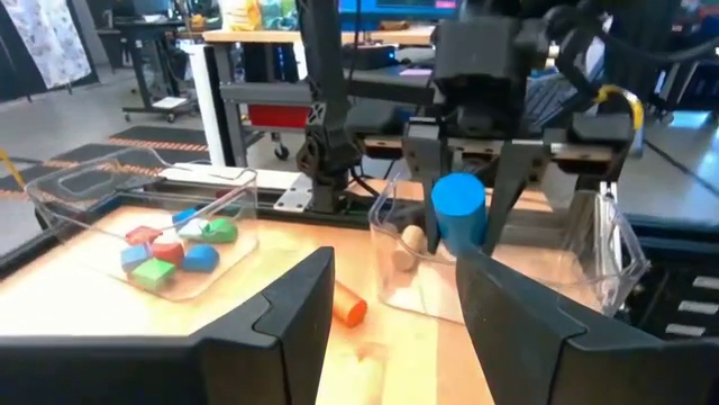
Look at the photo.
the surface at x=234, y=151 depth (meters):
2.424
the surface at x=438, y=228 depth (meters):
0.240
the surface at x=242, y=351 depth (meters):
0.046
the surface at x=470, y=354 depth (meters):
0.358
